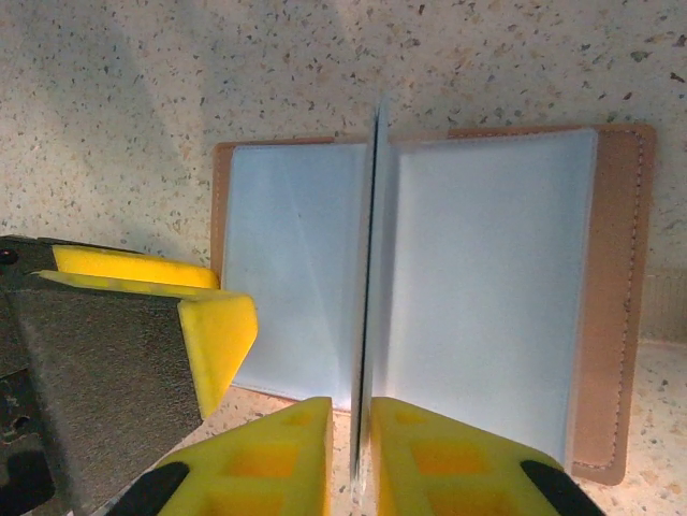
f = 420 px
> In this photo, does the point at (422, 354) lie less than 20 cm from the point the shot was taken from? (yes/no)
Yes
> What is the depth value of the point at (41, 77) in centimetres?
Roughly 24.6 cm.
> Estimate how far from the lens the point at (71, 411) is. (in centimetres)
It's about 9.8 cm away.
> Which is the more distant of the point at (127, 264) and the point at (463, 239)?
The more distant is the point at (127, 264).
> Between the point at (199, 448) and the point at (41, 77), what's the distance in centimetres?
Somewhere around 27.5 cm.
